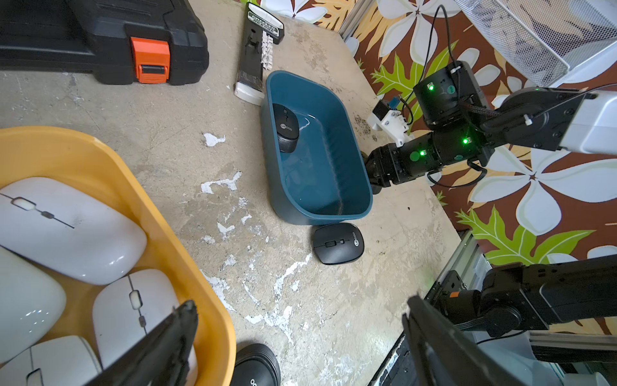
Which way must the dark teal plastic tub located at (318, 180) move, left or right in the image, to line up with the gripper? Left.
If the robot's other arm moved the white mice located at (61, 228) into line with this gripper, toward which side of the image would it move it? Right.
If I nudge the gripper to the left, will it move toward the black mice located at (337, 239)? No.
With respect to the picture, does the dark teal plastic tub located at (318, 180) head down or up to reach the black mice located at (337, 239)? Down.
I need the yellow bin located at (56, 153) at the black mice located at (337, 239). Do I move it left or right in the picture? Right.
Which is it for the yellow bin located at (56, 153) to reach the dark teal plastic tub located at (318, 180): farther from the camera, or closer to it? Farther.
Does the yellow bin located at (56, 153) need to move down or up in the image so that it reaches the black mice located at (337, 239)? Down.
